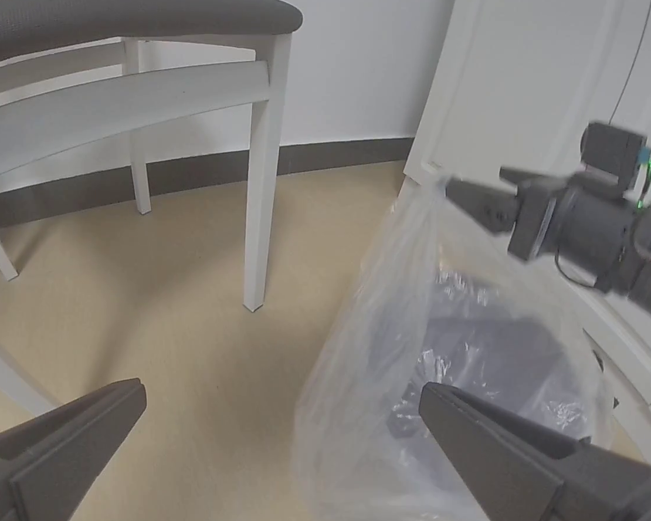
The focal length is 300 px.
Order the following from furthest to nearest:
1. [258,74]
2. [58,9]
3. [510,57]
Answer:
[510,57] → [258,74] → [58,9]

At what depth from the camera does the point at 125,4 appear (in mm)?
111

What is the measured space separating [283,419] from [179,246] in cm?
39.4

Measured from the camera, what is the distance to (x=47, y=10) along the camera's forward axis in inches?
3.14

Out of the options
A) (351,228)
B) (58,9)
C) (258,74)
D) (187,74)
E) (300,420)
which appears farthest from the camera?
(351,228)

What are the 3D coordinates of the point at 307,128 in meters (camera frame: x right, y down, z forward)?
(-0.044, -0.371, 0.806)

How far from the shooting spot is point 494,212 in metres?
0.189

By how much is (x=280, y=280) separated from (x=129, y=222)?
371mm

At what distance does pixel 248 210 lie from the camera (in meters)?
0.377

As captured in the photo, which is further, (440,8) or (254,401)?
(440,8)

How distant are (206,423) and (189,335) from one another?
14.5cm

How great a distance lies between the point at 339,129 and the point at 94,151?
0.672 metres

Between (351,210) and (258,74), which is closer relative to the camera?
(258,74)

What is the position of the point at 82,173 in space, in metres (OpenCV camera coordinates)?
(-0.540, -0.190, 0.530)

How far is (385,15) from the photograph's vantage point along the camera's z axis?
67.8 cm

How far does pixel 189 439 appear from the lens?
13.30 inches

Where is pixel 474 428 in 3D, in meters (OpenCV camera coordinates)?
(0.039, 0.043, 0.070)

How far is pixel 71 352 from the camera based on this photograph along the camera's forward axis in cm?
36.0

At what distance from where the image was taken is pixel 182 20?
0.142 m

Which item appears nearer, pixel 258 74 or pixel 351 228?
pixel 258 74

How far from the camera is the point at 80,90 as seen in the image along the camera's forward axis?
130 mm

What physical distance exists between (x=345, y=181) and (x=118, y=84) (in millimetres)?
790

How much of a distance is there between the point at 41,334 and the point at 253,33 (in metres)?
0.537
